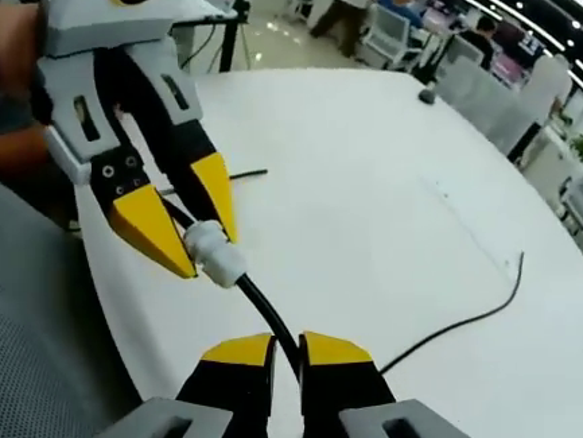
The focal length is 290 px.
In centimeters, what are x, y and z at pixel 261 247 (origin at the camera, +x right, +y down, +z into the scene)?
(-3.6, 3.5, 34.3)

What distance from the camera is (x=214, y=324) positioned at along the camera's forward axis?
0.270 m

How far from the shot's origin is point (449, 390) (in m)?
0.278

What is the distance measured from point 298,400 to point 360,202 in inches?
11.94

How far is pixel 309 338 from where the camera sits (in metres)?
0.103

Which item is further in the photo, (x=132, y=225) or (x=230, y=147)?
(x=230, y=147)

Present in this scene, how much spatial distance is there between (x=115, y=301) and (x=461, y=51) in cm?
269.0

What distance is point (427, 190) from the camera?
51.9 centimetres

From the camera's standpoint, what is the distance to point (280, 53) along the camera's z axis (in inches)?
104.94

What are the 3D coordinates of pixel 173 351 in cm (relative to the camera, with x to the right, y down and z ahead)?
(-11.2, 13.1, 23.9)

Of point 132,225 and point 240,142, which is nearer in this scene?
point 132,225

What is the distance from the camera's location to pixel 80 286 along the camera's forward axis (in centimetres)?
25.5

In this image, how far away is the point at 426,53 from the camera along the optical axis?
8.525 feet

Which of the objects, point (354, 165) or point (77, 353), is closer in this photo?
point (77, 353)

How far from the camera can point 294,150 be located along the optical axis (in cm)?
47.6

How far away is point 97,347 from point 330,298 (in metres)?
0.267

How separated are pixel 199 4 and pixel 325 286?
60.8 cm
